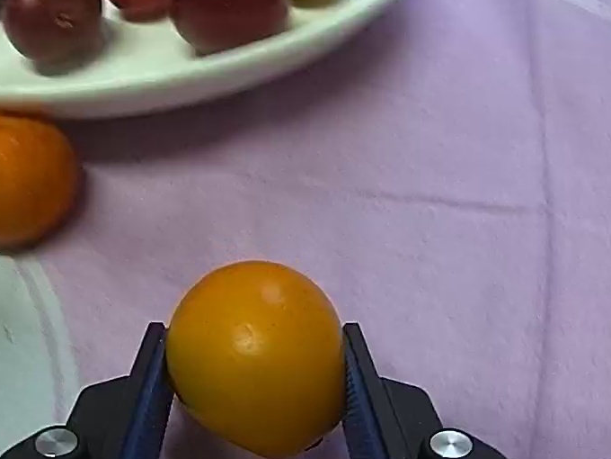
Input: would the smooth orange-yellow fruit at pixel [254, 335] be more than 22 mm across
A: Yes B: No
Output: A
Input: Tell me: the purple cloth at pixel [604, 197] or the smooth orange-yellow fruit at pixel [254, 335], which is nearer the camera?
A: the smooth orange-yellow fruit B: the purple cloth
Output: A
